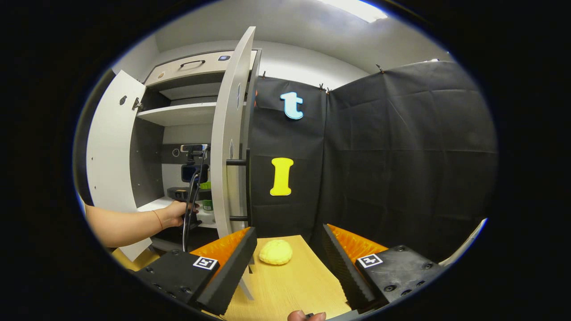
Guess how far the bottle at (206,204) is from the lens. Tell me briefly.
Somewhere near 48.1 centimetres.
Find the distance between the yellow round coaster at (276,252) and the surface at (294,106). Tell me briefly.
Estimated: 110.5 centimetres.
Give me the range from the camera to the yellow round coaster at (276,252). Tell me briefly.
54.8 centimetres or so.
The bottle at (206,204) from the surface at (370,169), distance? Tell me briefly.
approx 87.4 centimetres
How much distance separates the camera from the surface at (373,76)? Tell me briefly.
Approximately 68.4 centimetres.
